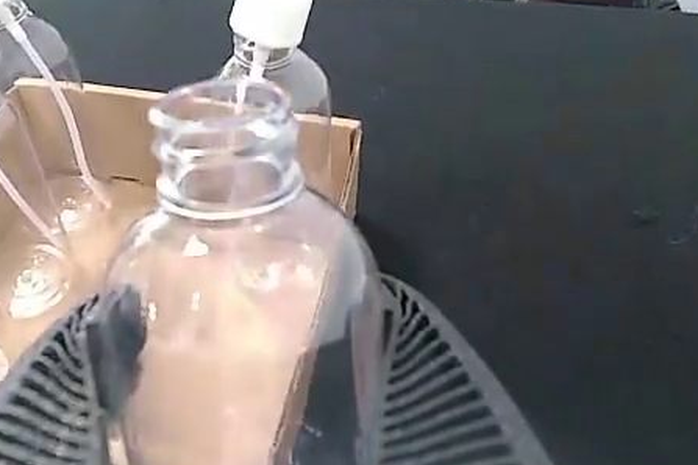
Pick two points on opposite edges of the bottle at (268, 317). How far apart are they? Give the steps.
Real size ≈ 3.8 cm
Edges: (136, 317), (381, 317)
Size in the image = 381 - 136 = 245 px
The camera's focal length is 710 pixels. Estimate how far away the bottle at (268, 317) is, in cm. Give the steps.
Depth = focal length * real size / size in the image = 710 * 3.8 / 245 = 11.0 cm
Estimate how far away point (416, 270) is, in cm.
28.1
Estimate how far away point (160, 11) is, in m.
0.44
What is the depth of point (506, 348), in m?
0.26
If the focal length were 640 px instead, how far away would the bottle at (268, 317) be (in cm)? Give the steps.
Depth = focal length * real size / size in the image = 640 * 3.8 / 245 = 9.9 cm
